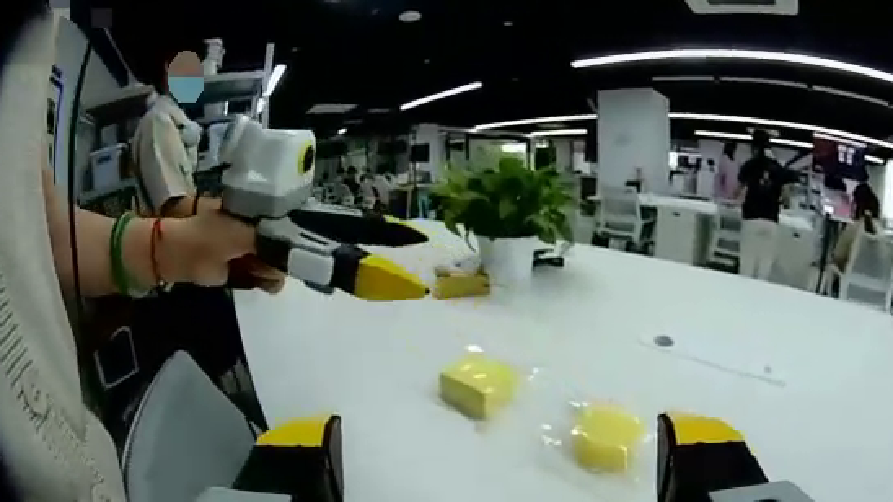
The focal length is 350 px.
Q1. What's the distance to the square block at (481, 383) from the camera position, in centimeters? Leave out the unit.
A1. 42.0

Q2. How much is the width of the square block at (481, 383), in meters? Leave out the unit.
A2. 0.095

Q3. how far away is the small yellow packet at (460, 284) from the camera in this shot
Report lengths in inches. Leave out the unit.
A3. 31.8

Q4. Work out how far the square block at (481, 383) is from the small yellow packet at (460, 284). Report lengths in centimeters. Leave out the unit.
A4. 40.8

